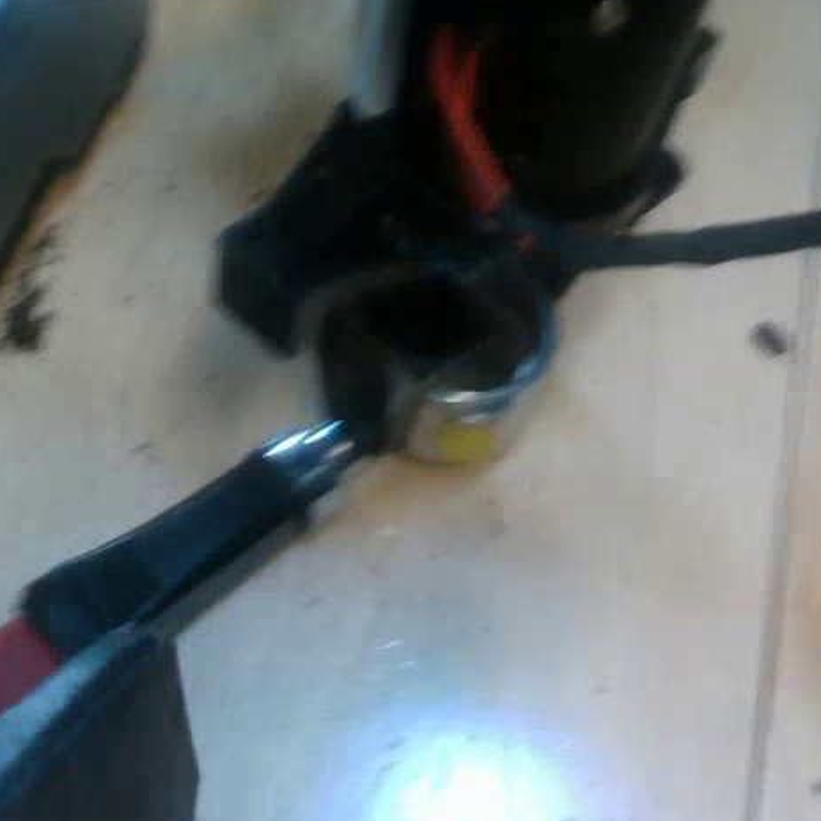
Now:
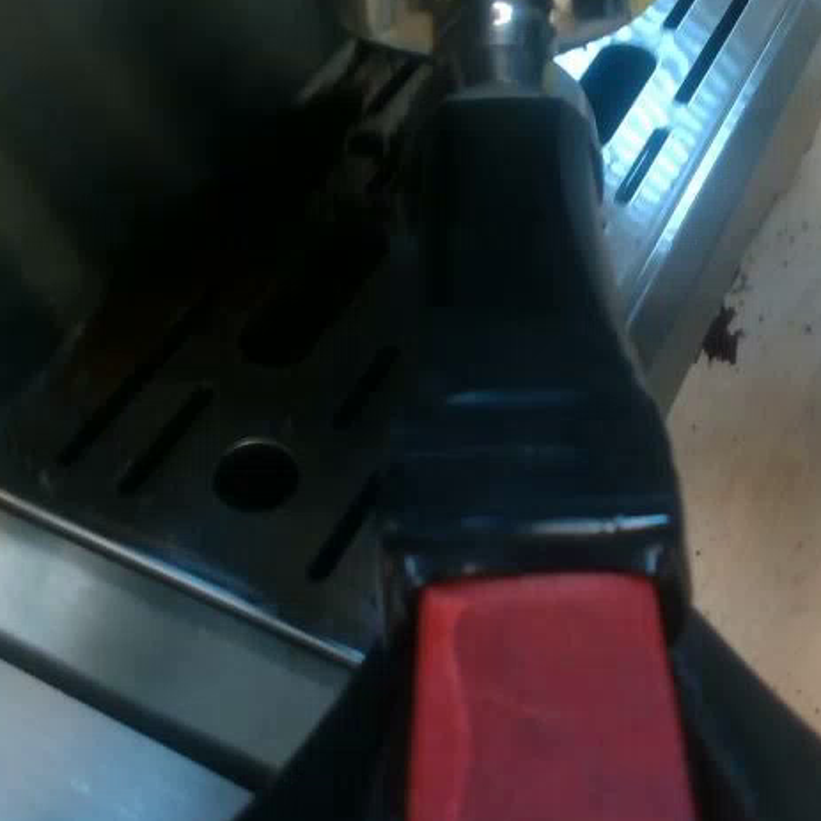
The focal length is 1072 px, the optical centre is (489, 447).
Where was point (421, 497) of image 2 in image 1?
moved
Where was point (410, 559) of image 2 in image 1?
moved
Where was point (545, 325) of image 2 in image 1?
moved
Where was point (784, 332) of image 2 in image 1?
[100, 307]
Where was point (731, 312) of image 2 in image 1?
[39, 291]
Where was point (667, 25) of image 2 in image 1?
out of view
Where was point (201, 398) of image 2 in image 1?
out of view
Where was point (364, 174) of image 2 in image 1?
out of view
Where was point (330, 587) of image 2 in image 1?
out of view
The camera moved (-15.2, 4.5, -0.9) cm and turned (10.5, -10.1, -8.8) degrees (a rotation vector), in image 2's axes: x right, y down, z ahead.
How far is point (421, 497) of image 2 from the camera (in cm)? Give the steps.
Same point in image 1: it moved, so can't triangulate
Depth by eye ≈ 9.7 cm
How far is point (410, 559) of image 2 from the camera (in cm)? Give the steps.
Same point in image 1: it moved, so can't triangulate
Depth by eye ≈ 9.4 cm
